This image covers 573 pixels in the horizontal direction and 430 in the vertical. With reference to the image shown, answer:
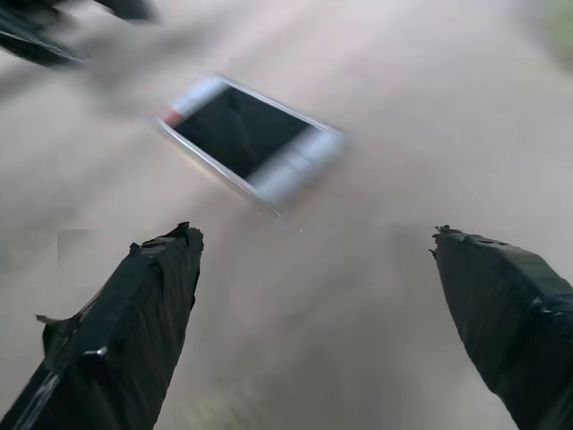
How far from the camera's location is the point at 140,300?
6.3 cm

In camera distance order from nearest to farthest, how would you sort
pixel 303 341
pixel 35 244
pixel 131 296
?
pixel 131 296 → pixel 303 341 → pixel 35 244

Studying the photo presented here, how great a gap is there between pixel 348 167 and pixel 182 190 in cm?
9.4

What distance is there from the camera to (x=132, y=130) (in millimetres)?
245

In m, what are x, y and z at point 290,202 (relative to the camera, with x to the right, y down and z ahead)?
(0.004, -0.006, 0.176)

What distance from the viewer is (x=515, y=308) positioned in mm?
65

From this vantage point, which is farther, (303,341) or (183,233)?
(303,341)

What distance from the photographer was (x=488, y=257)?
0.075m

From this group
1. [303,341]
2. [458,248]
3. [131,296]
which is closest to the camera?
[131,296]

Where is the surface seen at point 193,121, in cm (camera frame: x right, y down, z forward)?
(-5.7, -6.1, 23.1)

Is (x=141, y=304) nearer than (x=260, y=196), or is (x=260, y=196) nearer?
(x=141, y=304)

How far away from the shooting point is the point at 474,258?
80 millimetres

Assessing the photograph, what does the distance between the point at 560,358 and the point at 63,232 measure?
0.225 m

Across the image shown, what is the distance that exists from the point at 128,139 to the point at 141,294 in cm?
20.5

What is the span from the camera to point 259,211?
178 millimetres

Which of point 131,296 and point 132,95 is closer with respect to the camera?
point 131,296

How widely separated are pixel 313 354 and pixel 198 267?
51mm

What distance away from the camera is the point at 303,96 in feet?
0.743

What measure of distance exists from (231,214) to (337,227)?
0.056 m

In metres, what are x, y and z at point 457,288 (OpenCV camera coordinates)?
(0.044, 0.018, 0.088)

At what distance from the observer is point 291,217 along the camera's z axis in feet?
0.557

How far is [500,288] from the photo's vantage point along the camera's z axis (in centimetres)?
6.9
